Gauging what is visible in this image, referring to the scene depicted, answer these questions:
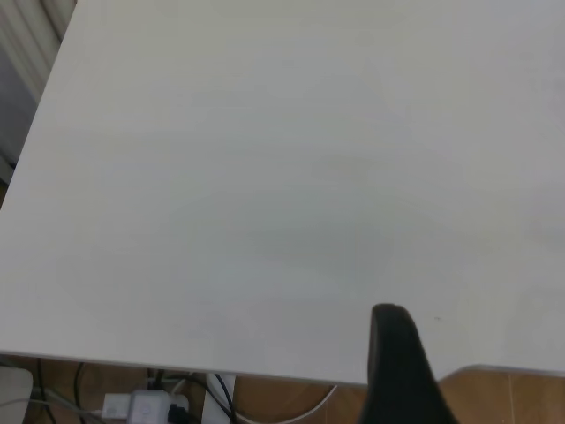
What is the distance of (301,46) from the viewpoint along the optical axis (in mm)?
621

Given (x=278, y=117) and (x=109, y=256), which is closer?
(x=109, y=256)

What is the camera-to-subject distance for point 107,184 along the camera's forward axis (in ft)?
1.771

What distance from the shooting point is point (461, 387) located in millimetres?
1419

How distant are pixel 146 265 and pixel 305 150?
195 mm

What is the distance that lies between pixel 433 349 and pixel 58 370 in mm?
1335

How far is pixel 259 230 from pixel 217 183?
6.8 cm

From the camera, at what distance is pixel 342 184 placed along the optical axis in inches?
21.21

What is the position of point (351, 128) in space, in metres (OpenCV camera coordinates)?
(0.067, -0.095, 0.569)

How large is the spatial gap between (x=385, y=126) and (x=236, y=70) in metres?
0.178

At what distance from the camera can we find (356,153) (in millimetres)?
556

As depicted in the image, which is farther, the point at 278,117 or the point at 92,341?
the point at 278,117

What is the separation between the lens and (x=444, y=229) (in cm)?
51.6

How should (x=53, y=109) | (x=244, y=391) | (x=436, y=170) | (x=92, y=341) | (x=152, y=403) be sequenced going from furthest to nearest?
(x=244, y=391) → (x=152, y=403) → (x=53, y=109) → (x=436, y=170) → (x=92, y=341)

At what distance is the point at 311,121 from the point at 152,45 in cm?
20.9

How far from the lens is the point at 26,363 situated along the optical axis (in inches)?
59.94

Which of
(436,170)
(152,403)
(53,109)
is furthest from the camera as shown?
(152,403)

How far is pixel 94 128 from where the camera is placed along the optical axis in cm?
57.0

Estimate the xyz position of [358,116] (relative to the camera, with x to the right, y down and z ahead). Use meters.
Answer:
(0.075, -0.109, 0.576)

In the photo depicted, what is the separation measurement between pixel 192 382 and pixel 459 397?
0.710 m

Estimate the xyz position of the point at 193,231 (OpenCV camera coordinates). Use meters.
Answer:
(-0.090, 0.013, 0.516)

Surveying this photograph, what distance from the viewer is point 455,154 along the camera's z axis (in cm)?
55.4

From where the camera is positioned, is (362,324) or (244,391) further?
(244,391)
